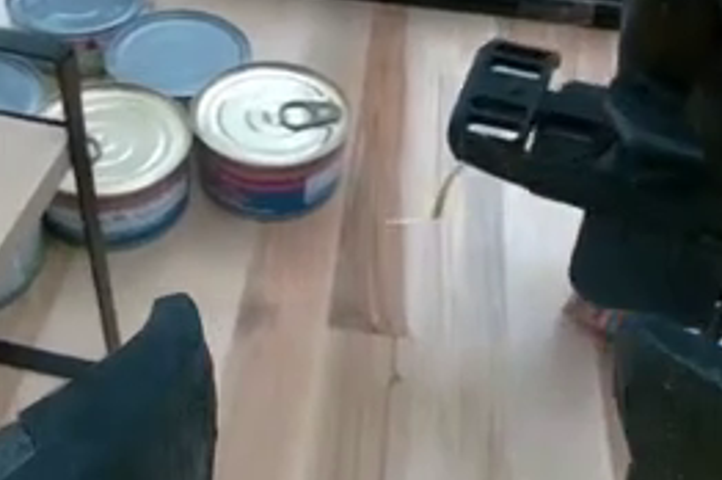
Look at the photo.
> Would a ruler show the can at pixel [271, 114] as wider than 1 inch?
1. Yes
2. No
1
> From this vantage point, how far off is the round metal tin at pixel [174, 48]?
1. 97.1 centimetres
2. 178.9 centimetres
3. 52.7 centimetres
3
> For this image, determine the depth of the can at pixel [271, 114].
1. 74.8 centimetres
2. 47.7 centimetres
2
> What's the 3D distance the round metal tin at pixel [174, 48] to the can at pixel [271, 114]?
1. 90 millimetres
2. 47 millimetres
1
